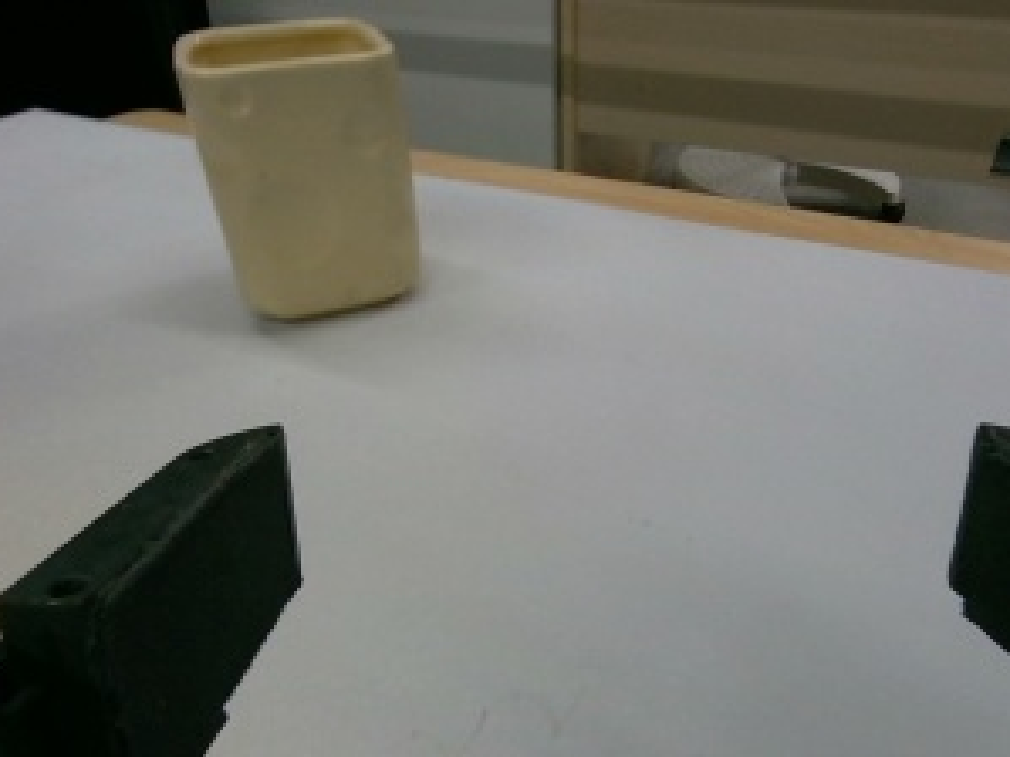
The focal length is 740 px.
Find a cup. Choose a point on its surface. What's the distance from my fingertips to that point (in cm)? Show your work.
Where the fingertips would meet: at (617, 448), depth ~ 11.2 cm
Cup: at (288, 86), depth ~ 26.9 cm
Ahead = object depth - fingertip depth = 26.9 - 11.2 = 15.7 cm
Right of the fingertips ~ -10.9 cm
Down from the fingertips ~ -12.4 cm
Straight-line distance = sqrt(ahead**2 + right**2 + down**2) = sqrt(15.7**2 + (-10.9)**2 + (-12.4)**2) = 22.8 cm
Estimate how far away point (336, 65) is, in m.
0.272
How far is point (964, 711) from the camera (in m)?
0.180
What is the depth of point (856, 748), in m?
0.173
